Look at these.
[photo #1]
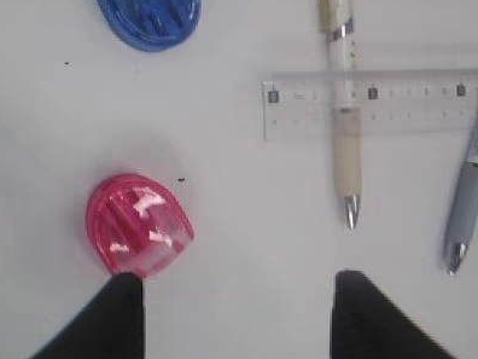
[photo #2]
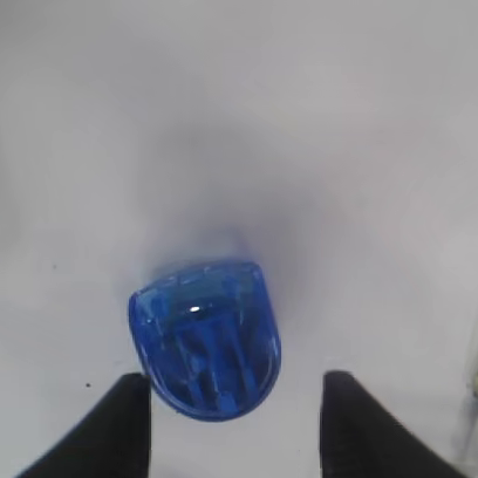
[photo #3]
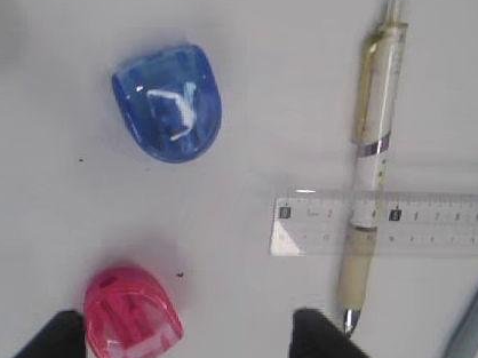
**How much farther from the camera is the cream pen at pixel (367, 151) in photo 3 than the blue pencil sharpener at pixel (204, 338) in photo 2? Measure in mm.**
88 mm.

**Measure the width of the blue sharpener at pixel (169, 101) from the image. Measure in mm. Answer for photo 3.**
36 mm.

